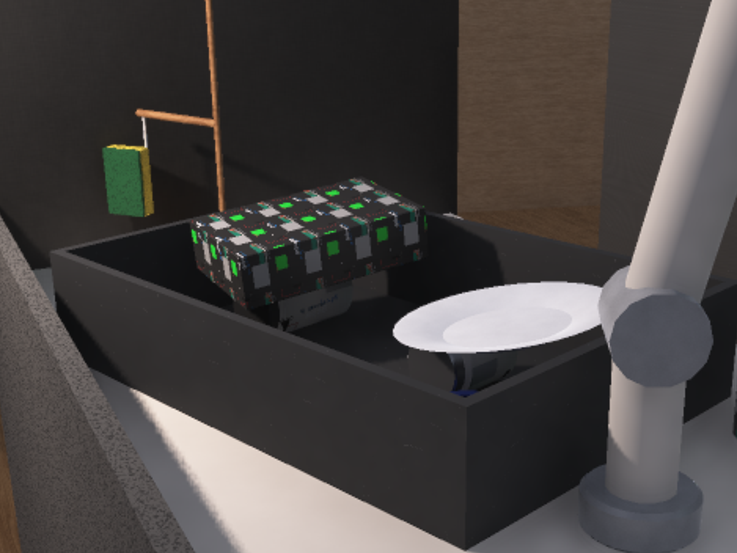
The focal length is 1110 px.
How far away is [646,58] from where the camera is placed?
1797 millimetres

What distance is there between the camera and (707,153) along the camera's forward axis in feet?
2.47

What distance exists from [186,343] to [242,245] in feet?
0.52

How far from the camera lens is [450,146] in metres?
1.79

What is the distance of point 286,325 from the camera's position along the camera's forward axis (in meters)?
1.26

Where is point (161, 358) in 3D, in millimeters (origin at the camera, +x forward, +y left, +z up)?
(1097, 205, -81)

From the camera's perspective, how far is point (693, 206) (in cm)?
76.3

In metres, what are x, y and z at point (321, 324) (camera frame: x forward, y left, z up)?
(1.318, 0.056, -0.057)

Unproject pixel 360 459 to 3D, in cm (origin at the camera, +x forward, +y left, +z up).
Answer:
(90.5, 0.6, -15.0)

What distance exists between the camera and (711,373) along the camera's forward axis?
1062 millimetres

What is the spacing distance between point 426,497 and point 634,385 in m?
0.18

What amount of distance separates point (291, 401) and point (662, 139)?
1.04 m

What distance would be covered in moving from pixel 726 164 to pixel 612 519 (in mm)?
274

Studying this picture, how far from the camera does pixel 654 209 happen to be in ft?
2.57

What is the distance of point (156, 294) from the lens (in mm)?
1075

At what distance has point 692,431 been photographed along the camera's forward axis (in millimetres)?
1030
